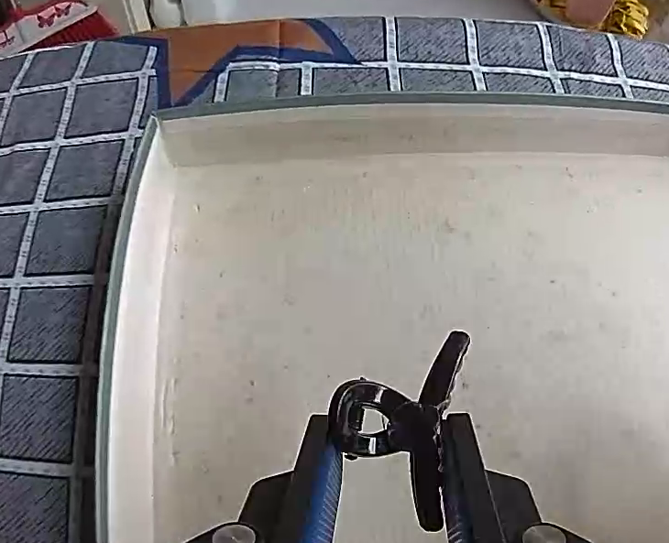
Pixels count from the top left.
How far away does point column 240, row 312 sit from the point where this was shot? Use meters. 0.212 meters.
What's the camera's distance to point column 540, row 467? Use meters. 0.178 meters.
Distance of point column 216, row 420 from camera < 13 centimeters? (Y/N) N.
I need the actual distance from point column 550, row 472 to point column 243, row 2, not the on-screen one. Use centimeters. 127.5 centimeters.
